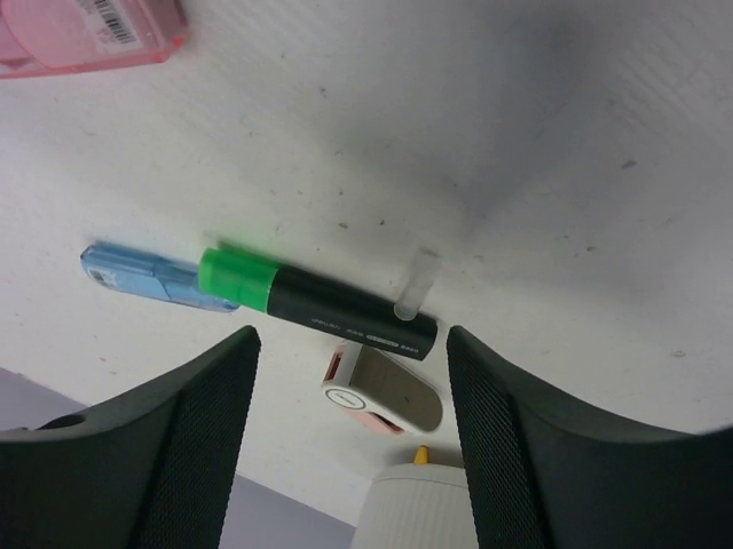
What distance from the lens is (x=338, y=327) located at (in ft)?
0.632

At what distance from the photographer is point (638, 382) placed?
0.187 meters

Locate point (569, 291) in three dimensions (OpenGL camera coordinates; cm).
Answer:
(6.9, -0.5, -15.7)

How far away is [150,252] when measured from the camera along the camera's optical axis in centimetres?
21.7

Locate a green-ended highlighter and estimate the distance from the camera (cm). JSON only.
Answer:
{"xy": [325, 304], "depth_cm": 18.4}

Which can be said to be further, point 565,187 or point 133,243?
point 133,243

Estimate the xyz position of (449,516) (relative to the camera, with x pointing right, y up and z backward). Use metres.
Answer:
(0.046, -0.144, -0.267)

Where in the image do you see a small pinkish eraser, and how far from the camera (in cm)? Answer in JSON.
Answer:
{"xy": [384, 396], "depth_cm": 21.8}

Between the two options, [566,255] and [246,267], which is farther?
[246,267]

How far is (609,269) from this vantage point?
0.145m

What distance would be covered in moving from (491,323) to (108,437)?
0.148 meters

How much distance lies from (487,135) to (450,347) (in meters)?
0.067

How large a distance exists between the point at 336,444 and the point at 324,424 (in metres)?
0.037

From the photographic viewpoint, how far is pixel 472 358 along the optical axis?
0.393 feet

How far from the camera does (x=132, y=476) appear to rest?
0.072m

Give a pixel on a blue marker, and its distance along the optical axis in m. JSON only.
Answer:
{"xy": [138, 272], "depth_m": 0.213}

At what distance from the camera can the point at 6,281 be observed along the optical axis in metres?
0.304

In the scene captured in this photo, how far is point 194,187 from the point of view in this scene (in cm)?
17.2

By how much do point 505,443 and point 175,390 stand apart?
0.225 feet
